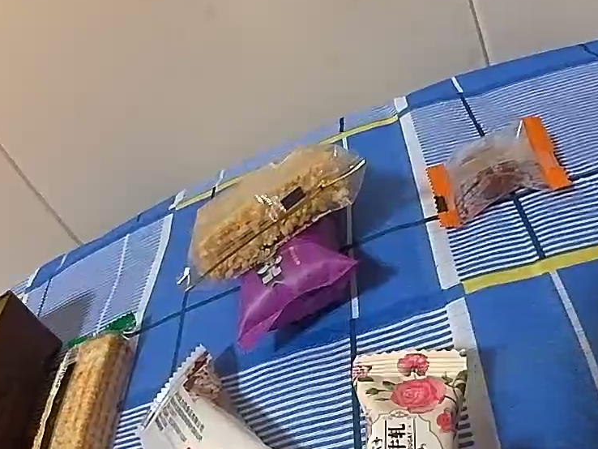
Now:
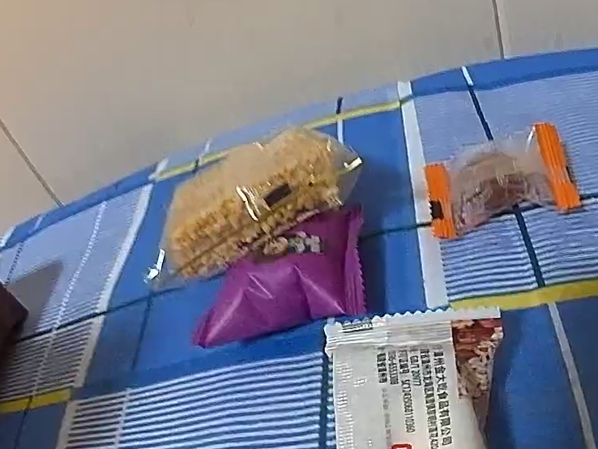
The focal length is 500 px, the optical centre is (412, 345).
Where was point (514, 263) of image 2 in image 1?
[516, 242]
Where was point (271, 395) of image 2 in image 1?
[306, 382]
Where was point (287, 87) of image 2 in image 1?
[290, 114]
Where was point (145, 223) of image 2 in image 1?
[170, 246]
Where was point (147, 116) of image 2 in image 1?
[160, 153]
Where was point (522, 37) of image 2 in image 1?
[501, 44]
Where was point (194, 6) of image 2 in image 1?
[195, 45]
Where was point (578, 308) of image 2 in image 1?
[577, 273]
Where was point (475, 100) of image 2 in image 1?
[466, 105]
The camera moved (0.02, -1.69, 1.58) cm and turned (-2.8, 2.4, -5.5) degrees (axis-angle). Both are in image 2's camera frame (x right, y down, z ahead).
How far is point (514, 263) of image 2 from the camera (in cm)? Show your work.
Match in image 1: (516, 242)
Lens distortion: small
With the camera's turn undone = (516, 242) rotated by (2.8, -2.4, 5.5) degrees = (506, 227)
Parallax in y = 227 - 263 = -36 px
Pixels from centre = 227 - 345 = -118 px
Depth = (focal length * move down - pixels from centre * move ahead) / parallax = (500 * (-1.69) - (-118) * 1.58) / (-36) = (-845 - (-186.44)) / (-36) = -658.56 / (-36) = 18.3 cm
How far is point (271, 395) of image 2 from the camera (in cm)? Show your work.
Match in image 1: (306, 382)
Lens distortion: small
With the camera's turn undone = (306, 382) rotated by (2.8, -2.4, 5.5) degrees = (282, 346)
Parallax in y = 346 - 395 = -49 px
Pixels from centre = 346 - 345 = 1 px
Depth = (focal length * move down - pixels from centre * move ahead) / parallax = (500 * (-1.69) - 1 * 1.58) / (-49) = (-845 - 1.58) / (-49) = -846.58 / (-49) = 17.3 cm
